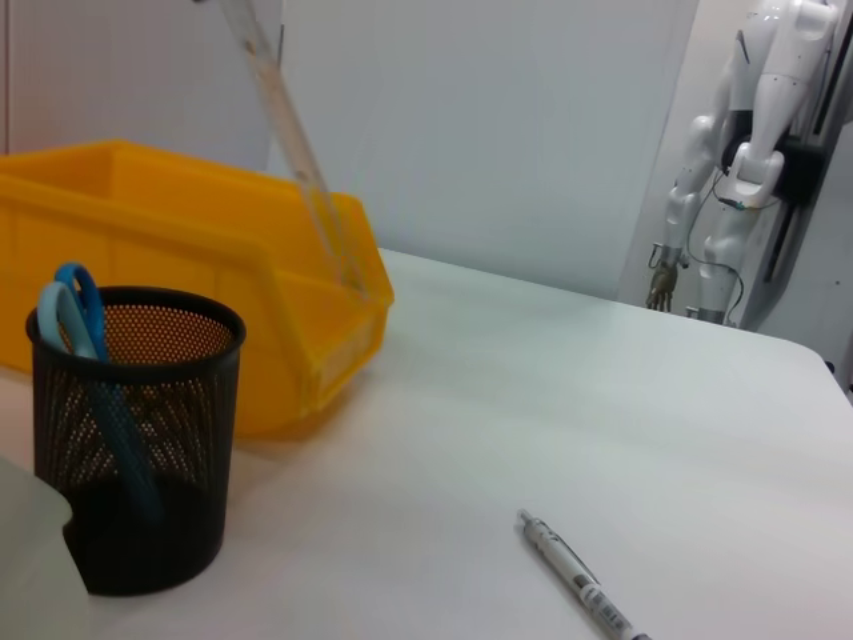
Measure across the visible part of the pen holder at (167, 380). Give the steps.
Real size: about 13.0 cm
Edge pixels: (135, 287), (135, 594)
Apparent size = 594 - 287 = 307 px
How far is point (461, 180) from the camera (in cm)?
83.7
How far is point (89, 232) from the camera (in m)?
0.431
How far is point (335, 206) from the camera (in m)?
0.522
